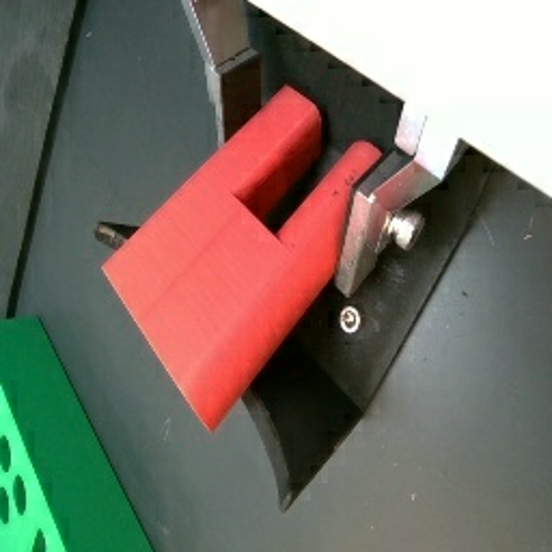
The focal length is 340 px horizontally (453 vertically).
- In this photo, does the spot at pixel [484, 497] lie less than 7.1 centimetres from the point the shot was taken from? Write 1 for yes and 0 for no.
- 0
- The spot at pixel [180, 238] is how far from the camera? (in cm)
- 13.5 centimetres
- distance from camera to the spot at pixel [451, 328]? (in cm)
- 14.3 centimetres
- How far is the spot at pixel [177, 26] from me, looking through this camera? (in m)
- 0.230 metres
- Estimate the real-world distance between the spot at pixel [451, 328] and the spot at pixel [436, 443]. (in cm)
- 3.8 centimetres
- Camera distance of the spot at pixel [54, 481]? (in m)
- 0.243 metres
